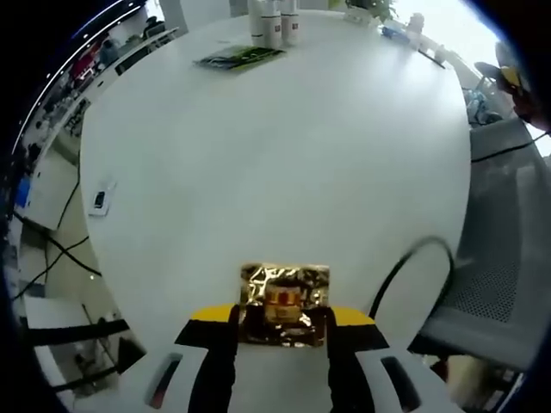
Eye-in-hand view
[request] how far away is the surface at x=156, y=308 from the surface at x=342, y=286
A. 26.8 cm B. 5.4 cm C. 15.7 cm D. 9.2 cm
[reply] C
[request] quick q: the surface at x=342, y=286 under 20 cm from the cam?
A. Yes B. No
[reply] A
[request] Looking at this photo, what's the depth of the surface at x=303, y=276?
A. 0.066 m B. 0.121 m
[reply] B
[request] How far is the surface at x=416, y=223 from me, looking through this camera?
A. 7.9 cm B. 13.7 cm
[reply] B
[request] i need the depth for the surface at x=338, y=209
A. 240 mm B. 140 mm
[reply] B
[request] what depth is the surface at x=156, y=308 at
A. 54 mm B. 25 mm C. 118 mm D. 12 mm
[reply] C
